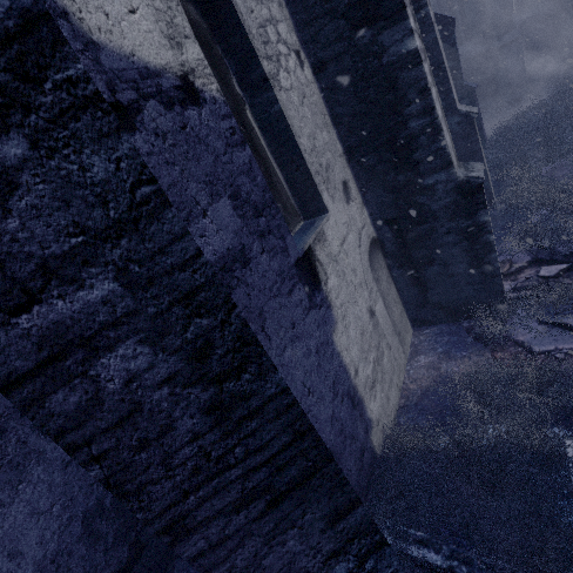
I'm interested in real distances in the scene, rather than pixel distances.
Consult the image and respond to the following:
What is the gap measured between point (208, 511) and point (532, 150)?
38.2 feet

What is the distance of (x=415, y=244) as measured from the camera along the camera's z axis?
576cm

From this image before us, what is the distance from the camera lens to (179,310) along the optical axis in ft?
3.47

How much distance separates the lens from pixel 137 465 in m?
1.08

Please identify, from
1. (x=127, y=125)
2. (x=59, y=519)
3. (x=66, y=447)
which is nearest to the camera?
(x=66, y=447)

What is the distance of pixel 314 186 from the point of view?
14.5 feet

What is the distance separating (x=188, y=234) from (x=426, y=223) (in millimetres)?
5101

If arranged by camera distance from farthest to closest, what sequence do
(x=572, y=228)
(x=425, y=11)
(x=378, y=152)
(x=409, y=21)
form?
(x=425, y=11)
(x=572, y=228)
(x=378, y=152)
(x=409, y=21)

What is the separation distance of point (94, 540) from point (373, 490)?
3.00 metres

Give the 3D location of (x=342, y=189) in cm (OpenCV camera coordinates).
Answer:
(72, -124, 503)

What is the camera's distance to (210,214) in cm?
278

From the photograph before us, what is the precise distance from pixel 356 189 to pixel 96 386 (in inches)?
197

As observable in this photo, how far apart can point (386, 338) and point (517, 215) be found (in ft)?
17.0

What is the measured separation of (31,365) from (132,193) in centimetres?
51

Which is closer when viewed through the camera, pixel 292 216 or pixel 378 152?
pixel 292 216

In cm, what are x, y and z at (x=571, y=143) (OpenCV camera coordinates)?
(715, -353, 983)

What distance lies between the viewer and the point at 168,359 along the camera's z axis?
1.07 meters

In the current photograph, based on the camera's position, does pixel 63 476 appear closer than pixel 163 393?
No

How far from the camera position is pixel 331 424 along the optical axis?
3.56m

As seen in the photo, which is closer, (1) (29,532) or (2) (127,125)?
(2) (127,125)

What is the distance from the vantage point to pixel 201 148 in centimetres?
286

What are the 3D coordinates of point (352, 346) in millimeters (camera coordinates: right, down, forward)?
(770, 718, 4326)

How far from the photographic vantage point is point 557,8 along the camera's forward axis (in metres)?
16.4
